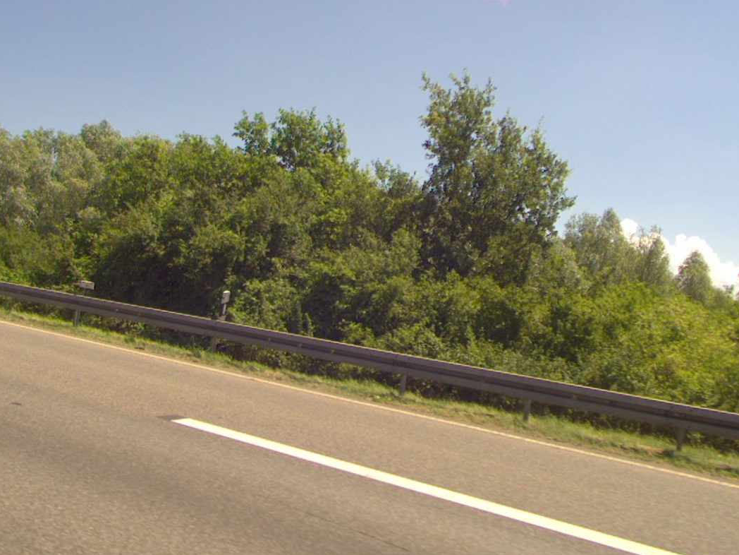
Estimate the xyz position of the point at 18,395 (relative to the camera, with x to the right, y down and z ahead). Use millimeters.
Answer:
(-3808, 1226, 7308)

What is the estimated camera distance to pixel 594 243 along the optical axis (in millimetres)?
65689

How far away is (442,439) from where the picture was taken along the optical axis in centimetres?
830

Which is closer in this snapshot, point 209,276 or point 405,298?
point 405,298

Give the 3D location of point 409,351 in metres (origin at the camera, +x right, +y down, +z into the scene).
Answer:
(0.76, 1.38, 13.49)

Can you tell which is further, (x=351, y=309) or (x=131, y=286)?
(x=131, y=286)

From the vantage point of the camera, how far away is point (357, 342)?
45.4 feet

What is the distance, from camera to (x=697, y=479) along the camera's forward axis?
8.16 m

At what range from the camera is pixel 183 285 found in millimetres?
18086

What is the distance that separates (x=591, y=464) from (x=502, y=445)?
1027 mm

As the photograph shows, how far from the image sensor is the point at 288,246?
17.7 meters

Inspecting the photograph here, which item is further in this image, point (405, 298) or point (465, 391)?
point (405, 298)

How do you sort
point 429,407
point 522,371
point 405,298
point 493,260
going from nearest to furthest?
point 429,407, point 522,371, point 405,298, point 493,260

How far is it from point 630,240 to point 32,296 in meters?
61.7

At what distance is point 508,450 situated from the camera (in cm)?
831

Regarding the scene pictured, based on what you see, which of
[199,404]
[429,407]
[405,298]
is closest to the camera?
[199,404]

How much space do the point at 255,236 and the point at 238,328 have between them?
4.65 meters

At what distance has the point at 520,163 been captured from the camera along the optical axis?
1903 cm

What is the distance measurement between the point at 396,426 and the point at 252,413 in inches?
73.1

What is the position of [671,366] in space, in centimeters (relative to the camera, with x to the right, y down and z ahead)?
(523, 149, 1238)

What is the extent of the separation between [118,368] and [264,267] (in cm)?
678

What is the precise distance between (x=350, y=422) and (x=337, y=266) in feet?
22.6

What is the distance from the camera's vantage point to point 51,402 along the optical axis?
7.27 metres
